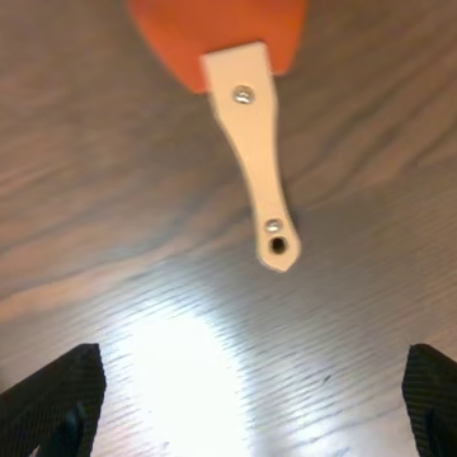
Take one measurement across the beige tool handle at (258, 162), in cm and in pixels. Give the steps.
True span ≈ 12.6 cm
Opposite edges: (233, 48), (282, 270)
Apparent span = √((282 - 233)² + (270 - 48)²) = 227 px
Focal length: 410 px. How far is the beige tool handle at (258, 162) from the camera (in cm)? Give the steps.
Depth = focal length · true span / apparent span = 410 · 12.6 / 227 = 22.8 cm
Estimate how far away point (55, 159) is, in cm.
23.5
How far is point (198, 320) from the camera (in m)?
0.267
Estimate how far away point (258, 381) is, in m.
0.282
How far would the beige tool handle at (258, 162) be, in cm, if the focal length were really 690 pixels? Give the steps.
Depth = focal length · true span / apparent span = 690 · 12.6 / 227 = 38.3 cm
